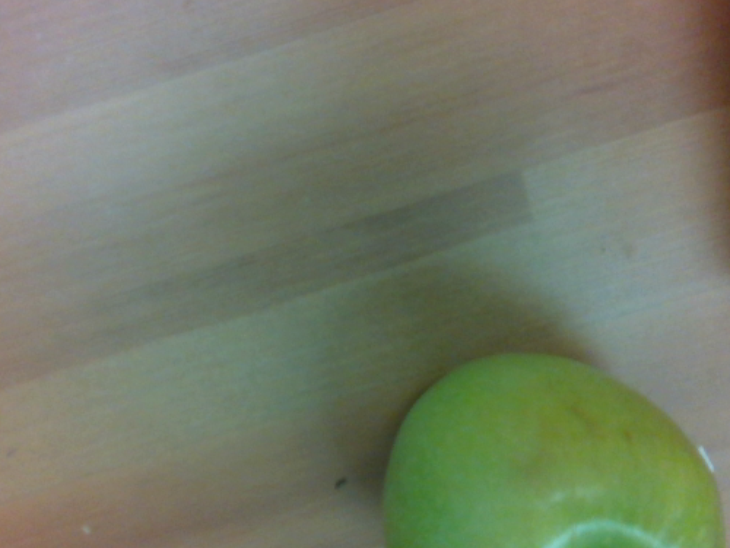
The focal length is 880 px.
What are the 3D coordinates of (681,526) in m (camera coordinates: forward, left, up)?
(0.164, -0.057, -0.046)

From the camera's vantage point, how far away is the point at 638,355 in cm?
21.2

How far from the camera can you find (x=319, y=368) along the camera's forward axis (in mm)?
205

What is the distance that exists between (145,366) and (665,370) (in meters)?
0.121

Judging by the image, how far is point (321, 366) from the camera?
0.671ft

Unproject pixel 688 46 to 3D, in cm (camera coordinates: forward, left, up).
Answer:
(19.2, -6.9, 4.8)

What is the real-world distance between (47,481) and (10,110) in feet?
0.278

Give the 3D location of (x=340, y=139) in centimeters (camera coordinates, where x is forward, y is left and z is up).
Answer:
(19.1, 0.5, 2.9)

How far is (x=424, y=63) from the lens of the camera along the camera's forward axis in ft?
0.612

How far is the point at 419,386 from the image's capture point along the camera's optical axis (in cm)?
20.8

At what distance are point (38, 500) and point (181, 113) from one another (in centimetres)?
9.6

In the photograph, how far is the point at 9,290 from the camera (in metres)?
0.190

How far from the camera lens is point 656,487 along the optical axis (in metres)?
0.164

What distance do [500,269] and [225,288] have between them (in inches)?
2.46

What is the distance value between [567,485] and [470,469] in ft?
0.058

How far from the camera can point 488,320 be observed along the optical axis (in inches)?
8.10

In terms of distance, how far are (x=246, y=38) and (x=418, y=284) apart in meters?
0.066

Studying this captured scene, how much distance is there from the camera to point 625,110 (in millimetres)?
195
